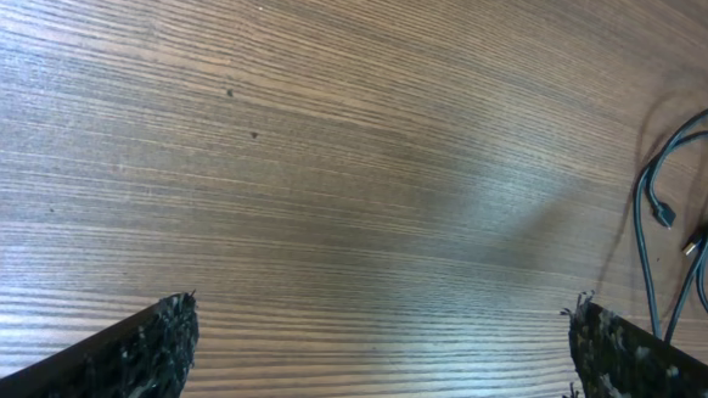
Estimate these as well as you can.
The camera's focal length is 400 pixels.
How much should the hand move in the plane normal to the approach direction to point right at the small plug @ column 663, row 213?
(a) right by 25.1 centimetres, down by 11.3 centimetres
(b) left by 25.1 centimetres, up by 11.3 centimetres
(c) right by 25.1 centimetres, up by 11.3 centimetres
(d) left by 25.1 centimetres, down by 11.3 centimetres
(a) right by 25.1 centimetres, down by 11.3 centimetres
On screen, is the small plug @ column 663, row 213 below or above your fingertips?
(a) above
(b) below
(a) above
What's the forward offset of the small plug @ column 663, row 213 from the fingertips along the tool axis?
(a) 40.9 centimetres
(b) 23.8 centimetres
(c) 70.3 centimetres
(b) 23.8 centimetres
